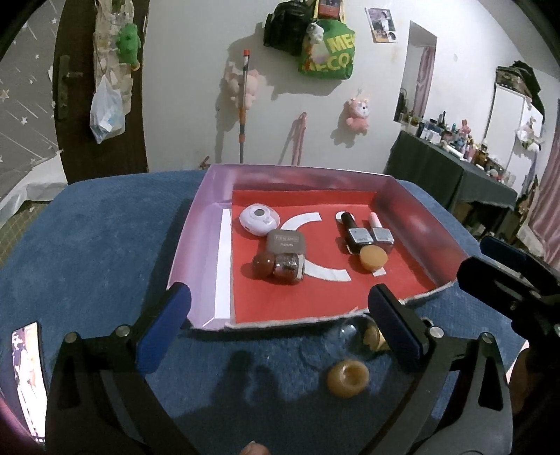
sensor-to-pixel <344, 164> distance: 1.507m.
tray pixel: <196, 245>
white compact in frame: Yes.
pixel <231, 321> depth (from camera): 0.185m.
